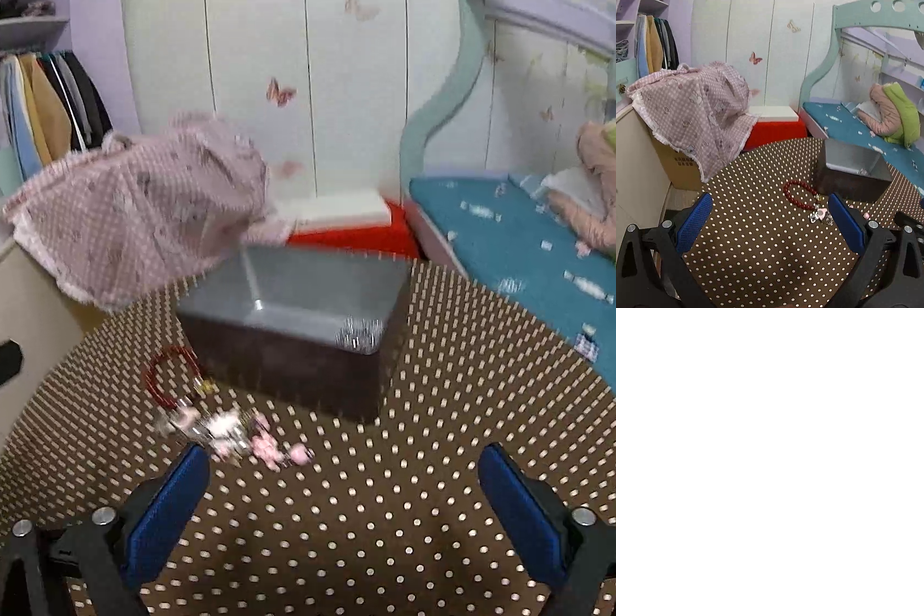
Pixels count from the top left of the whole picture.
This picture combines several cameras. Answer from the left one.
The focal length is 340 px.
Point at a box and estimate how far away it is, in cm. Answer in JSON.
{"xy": [299, 334], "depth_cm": 18.0}
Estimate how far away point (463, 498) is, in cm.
17.4
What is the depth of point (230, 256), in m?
0.254
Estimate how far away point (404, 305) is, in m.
0.226
